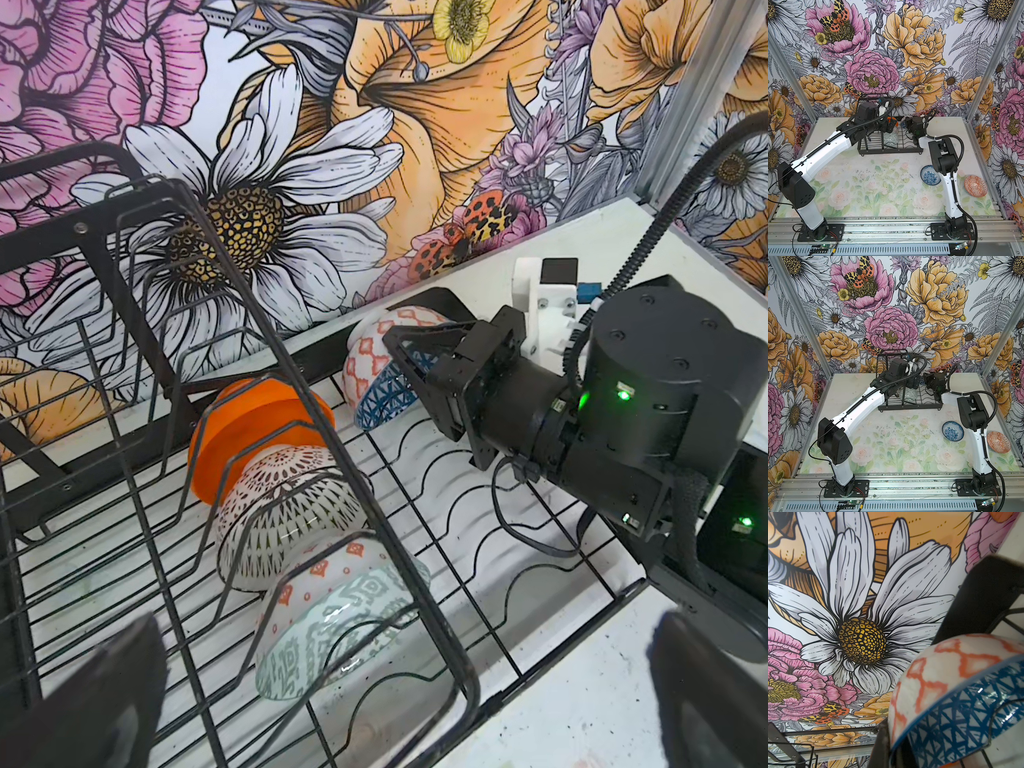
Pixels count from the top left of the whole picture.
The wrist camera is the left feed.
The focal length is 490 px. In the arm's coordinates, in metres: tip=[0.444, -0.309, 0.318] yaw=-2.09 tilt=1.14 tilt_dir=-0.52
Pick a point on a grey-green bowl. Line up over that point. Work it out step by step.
Grey-green bowl: at (334, 627)
Going straight down, the gripper lands at: (397, 745)
Error right in the image ≈ -0.037 m
Error up in the image ≈ 0.047 m
Image right, in the arm's axes = (cos(yaw), sin(yaw)) = (cos(-2.09), sin(-2.09)) = (-0.496, -0.868)
Image up, in the arm's axes = (-sin(yaw), cos(yaw)) = (0.868, -0.496)
Move = error right · image right + error up · image up = -0.037 · (-0.496, -0.868) + 0.047 · (0.868, -0.496) = (0.059, 0.009) m
Target = tip + move = (0.444, -0.309) + (0.059, 0.009) = (0.503, -0.300) m
Distance to move = √(0.059² + 0.009²) = 0.060 m
Lined up already (within 0.02 m)? 0.060 ≥ 0.02, so no
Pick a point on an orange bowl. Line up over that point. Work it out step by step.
Orange bowl: at (258, 428)
Going straight down, the gripper lands at: (397, 745)
Error right in the image ≈ -0.099 m
Error up in the image ≈ 0.162 m
Image right, in the arm's axes = (cos(yaw), sin(yaw)) = (cos(-2.09), sin(-2.09)) = (-0.496, -0.868)
Image up, in the arm's axes = (-sin(yaw), cos(yaw)) = (0.868, -0.496)
Move = error right · image right + error up · image up = -0.099 · (-0.496, -0.868) + 0.162 · (0.868, -0.496) = (0.190, 0.006) m
Target = tip + move = (0.444, -0.309) + (0.190, 0.006) = (0.634, -0.303) m
Distance to move = √(0.190² + 0.006²) = 0.190 m
Lined up already (within 0.02 m)? 0.190 ≥ 0.02, so no
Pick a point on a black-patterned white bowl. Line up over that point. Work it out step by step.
Black-patterned white bowl: at (287, 505)
Going straight down, the gripper lands at: (397, 745)
Error right in the image ≈ -0.070 m
Error up in the image ≈ 0.108 m
Image right, in the arm's axes = (cos(yaw), sin(yaw)) = (cos(-2.09), sin(-2.09)) = (-0.496, -0.868)
Image up, in the arm's axes = (-sin(yaw), cos(yaw)) = (0.868, -0.496)
Move = error right · image right + error up · image up = -0.070 · (-0.496, -0.868) + 0.108 · (0.868, -0.496) = (0.128, 0.007) m
Target = tip + move = (0.444, -0.309) + (0.128, 0.007) = (0.572, -0.302) m
Distance to move = √(0.128² + 0.007²) = 0.128 m
Lined up already (within 0.02 m)? 0.128 ≥ 0.02, so no
